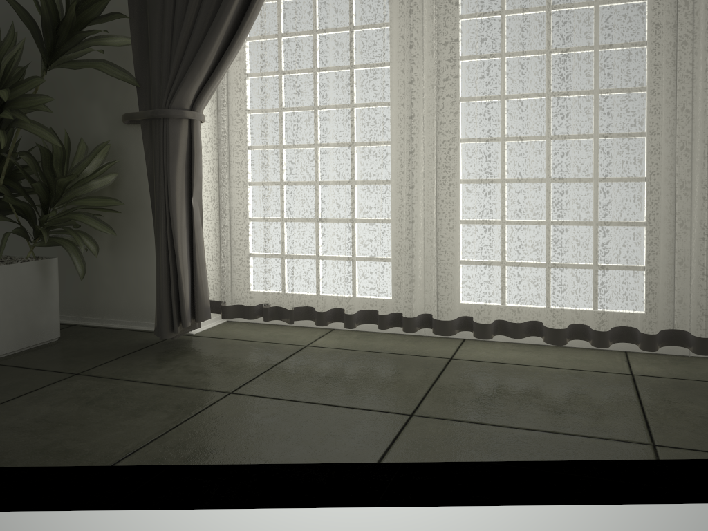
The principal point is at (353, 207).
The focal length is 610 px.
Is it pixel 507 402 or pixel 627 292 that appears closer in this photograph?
pixel 507 402

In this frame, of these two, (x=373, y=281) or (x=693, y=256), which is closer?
(x=693, y=256)

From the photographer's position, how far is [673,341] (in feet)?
6.72

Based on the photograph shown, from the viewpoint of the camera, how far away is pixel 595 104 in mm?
2067

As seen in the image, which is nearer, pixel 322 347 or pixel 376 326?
pixel 322 347

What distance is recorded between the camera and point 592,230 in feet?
6.83

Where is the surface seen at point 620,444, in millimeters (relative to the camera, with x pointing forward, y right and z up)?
(1516, 662, -587)

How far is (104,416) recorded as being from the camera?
68.3 inches

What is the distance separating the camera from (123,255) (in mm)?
2822

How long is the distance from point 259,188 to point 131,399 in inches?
38.8

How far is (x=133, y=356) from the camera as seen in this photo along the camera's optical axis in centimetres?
234

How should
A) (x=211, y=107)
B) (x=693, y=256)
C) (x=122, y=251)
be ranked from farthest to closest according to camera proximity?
(x=122, y=251) > (x=211, y=107) > (x=693, y=256)

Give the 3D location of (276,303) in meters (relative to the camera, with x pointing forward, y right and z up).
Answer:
(2.50, -0.32, -0.39)

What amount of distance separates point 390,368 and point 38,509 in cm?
114

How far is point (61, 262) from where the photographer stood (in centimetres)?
295

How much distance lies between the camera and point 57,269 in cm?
259

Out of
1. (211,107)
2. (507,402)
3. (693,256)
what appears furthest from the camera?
(211,107)

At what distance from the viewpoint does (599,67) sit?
6.63 feet

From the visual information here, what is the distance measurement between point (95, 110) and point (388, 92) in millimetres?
1449

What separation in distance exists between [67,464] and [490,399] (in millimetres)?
1159

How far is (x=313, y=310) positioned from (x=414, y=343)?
433mm

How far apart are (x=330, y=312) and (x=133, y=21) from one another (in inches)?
56.5

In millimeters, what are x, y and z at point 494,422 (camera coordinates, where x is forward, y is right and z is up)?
(1659, 381, -584)
